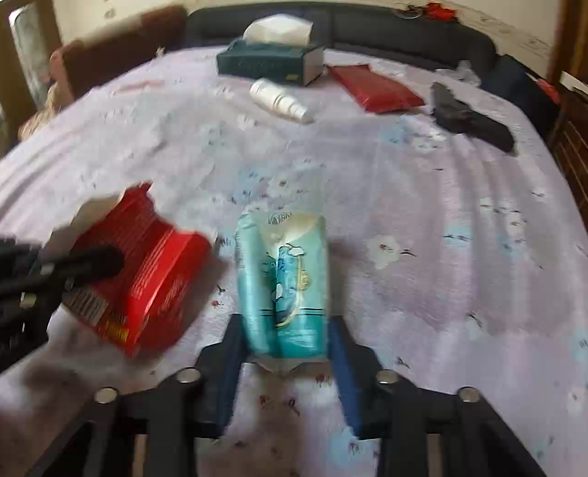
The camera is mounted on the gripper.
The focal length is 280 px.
Query: Depth of the point at (246, 456) from the viewer, in mm? Roughly is fine. Leave out the unit.
Result: 95
Query: Say the depth of the point at (290, 184). Report lengths in mm. Roughly is fine. Leave out the unit.
Result: 209
Query: The point at (513, 246) is how far from the point at (207, 320), in mm? Roughly is fine. Leave out the unit.
Result: 220
Query: depth of the point at (207, 320)
Report lengths in mm. Roughly is fine. Leave out the unit.
Result: 140
Query: Work out which of the point at (513, 246) and the point at (269, 53) is closer to the camera.
Result: point at (513, 246)
Query: is the point at (438, 403) closer than 140 mm to the camera
Result: Yes.
Query: How much distance separates the camera from the point at (305, 388), in mm? Roughly is fine. Leave out the unit.
Result: 117
